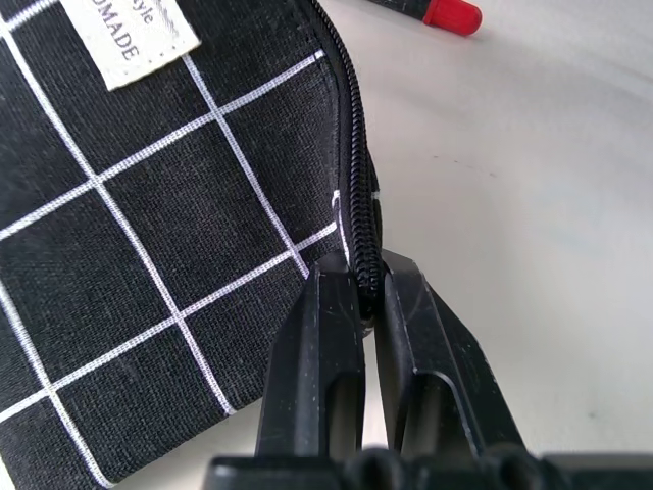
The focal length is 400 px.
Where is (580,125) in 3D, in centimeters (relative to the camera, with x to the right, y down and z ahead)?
(13.5, -6.5, 21.3)

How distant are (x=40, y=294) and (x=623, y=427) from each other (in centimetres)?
19.4

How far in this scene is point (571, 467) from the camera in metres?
0.04

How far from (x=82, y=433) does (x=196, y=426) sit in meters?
0.03

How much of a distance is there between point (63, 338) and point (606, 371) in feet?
0.60

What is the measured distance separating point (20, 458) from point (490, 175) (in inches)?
8.01

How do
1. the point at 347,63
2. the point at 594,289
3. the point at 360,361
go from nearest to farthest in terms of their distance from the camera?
the point at 360,361 < the point at 347,63 < the point at 594,289

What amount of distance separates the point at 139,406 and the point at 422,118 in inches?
6.69

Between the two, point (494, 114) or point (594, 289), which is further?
point (494, 114)

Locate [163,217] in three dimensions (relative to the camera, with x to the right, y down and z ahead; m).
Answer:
(-0.049, -0.008, 0.121)

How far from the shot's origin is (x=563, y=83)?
0.755ft

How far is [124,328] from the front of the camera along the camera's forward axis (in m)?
0.12

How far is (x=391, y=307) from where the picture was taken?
0.233 ft

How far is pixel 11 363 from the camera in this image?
0.396 ft

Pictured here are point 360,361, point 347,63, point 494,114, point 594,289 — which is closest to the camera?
point 360,361

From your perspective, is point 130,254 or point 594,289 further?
point 594,289

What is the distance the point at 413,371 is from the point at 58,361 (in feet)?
0.37

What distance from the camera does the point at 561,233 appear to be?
0.17 meters

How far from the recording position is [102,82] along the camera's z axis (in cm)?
11.9

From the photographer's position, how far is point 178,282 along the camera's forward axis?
11.9 cm

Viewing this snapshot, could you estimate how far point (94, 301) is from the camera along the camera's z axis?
0.402ft

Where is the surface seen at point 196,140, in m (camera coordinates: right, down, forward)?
(-0.039, -0.031, 0.119)

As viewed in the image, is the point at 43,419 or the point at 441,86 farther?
the point at 441,86
